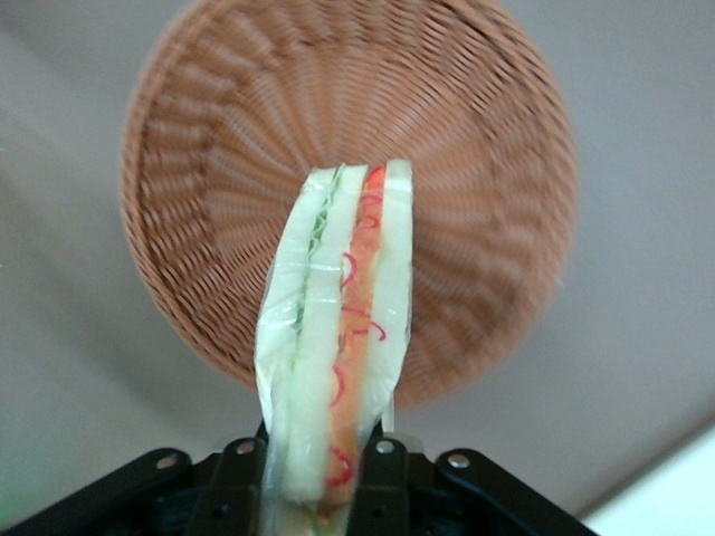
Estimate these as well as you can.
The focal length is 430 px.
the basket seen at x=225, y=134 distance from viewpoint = 31 cm
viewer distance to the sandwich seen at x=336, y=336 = 14 cm
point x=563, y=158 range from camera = 25 cm
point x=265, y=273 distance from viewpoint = 34 cm
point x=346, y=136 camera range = 31 cm
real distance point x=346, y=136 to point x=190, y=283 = 16 cm
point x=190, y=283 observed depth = 32 cm
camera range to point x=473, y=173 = 30 cm
